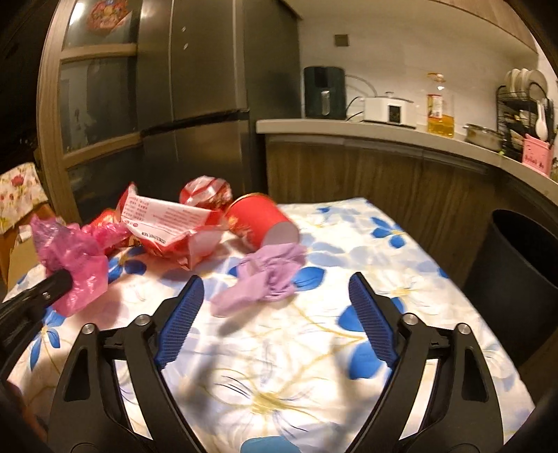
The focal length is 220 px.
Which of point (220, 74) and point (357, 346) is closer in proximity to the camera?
point (357, 346)

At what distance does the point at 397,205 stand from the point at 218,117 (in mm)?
751

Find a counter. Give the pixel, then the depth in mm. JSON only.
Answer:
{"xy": [384, 132], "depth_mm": 603}

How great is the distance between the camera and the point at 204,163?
830 mm

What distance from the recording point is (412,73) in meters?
0.799

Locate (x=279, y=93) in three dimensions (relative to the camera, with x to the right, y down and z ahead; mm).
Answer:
(19, -628, 905)

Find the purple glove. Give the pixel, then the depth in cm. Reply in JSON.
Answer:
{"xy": [265, 279], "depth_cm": 17.2}

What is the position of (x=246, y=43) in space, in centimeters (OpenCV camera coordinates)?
(-11.4, -68.2, 58.9)

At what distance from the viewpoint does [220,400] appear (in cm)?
10.4

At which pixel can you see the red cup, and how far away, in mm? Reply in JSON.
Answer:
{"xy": [260, 219], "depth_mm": 234}

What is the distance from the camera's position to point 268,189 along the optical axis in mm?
928

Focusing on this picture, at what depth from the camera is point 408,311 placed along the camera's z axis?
0.167m

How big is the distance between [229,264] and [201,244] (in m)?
0.044

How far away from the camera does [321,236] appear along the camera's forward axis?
31.2cm

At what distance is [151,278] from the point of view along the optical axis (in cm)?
21.1

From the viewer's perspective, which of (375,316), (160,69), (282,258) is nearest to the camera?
(375,316)

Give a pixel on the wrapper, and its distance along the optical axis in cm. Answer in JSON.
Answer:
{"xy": [164, 223], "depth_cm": 20.1}

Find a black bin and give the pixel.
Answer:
[520,279]

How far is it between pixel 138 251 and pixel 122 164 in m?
1.056

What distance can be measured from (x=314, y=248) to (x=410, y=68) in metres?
1.278

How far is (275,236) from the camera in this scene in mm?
224
